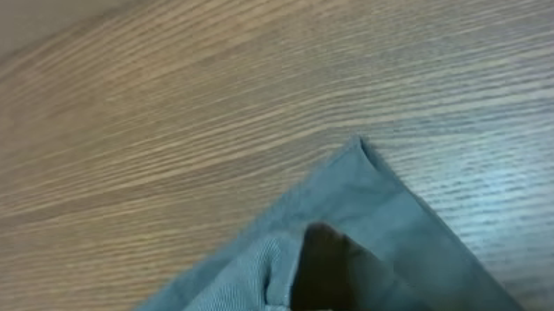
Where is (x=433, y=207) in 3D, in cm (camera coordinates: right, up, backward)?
(8.8, -2.9, -25.4)

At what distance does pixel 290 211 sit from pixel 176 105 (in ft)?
0.420

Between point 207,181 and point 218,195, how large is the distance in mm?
14

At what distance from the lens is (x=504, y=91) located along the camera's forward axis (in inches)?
9.98

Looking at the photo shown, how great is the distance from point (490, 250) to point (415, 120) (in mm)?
84

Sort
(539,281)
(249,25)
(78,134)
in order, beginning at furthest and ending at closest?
(78,134) > (249,25) > (539,281)

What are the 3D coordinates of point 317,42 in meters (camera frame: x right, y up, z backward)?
(0.027, 0.076, -0.310)

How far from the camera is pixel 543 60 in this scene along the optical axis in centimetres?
24.9

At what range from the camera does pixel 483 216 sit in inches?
9.53

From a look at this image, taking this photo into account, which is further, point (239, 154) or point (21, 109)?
point (21, 109)

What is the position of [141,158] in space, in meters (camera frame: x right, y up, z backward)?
(-0.104, -0.002, -0.349)

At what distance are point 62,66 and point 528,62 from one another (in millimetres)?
371

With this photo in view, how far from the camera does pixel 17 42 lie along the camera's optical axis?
1.373 feet

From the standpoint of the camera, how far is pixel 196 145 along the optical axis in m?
0.331

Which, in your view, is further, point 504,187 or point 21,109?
point 21,109

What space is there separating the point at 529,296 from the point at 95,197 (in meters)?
0.306

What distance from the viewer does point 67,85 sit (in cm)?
40.3

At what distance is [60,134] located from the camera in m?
0.392

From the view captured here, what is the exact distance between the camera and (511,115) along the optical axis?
9.79 inches

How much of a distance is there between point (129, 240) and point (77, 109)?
13.2 centimetres

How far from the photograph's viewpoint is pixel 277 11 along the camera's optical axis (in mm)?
329

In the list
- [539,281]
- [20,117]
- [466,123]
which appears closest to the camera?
[539,281]
